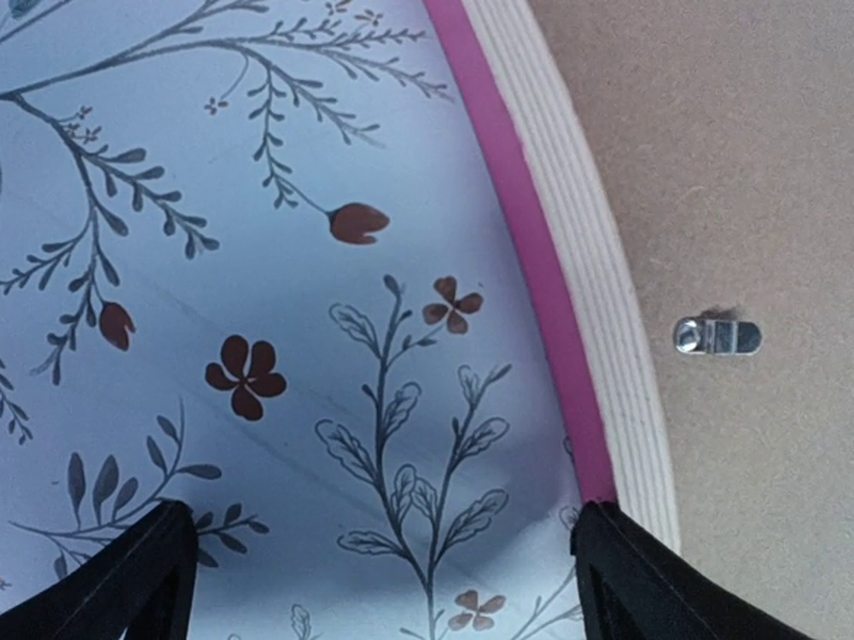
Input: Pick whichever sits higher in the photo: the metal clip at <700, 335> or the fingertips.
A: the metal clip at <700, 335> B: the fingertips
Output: A
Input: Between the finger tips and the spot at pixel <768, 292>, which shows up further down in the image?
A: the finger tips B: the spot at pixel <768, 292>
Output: A
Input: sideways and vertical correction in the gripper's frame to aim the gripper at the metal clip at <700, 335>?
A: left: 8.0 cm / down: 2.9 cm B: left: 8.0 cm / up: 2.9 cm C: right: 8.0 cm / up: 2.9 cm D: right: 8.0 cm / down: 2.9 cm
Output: C
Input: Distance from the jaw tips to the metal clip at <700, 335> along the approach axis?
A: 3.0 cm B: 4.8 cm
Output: A
